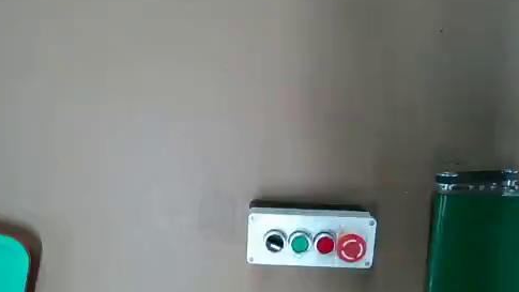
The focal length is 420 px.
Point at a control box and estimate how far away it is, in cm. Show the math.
Pixel: (311, 239)
Edges: (247, 232), (375, 237)
Span in pixels = √((375 - 247)² + (237 - 232)²) = 128 px
Real span ≈ 17.1 cm
Distance = focal length · real span / span in pixels = 420 · 17.1 / 128 = 56.1 cm
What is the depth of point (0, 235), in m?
0.605
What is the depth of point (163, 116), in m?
0.592
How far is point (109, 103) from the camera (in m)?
0.590
